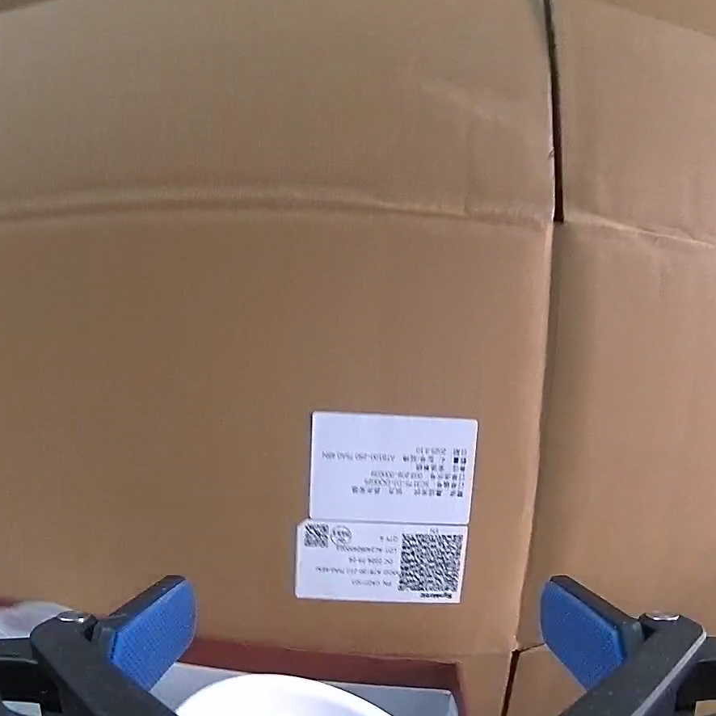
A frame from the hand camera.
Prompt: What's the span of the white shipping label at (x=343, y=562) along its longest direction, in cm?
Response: 7 centimeters.

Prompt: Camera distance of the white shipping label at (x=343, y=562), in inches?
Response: Looks like 10 inches.

